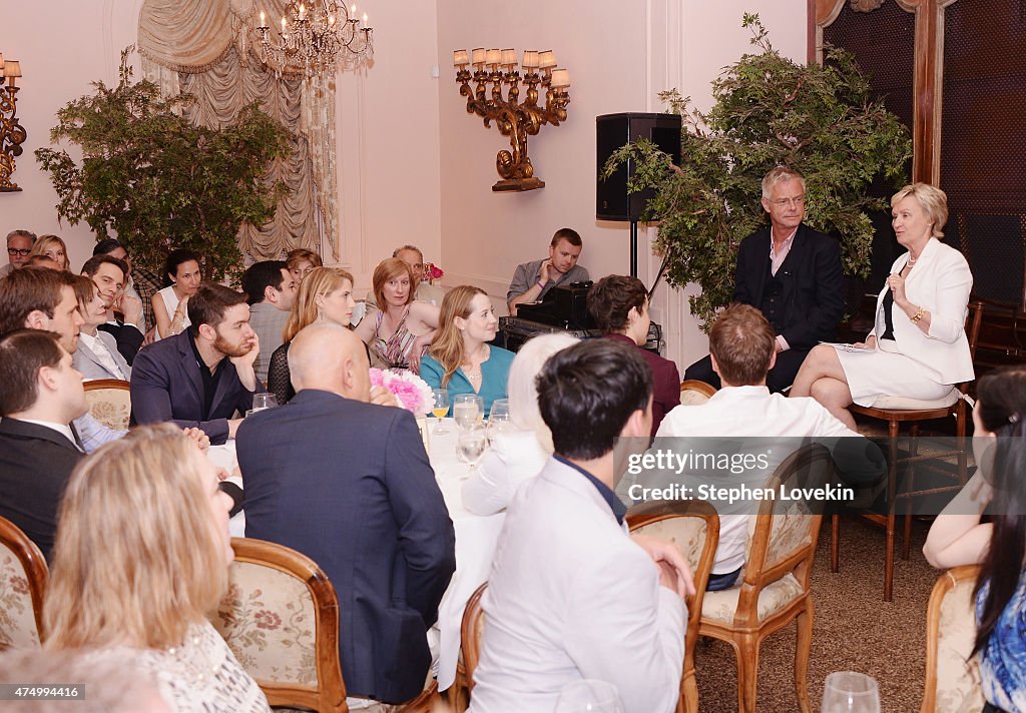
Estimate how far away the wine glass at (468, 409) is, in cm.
321.9
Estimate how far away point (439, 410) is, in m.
3.645
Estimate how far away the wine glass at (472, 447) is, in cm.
302.3
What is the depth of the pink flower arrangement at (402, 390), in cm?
351.6
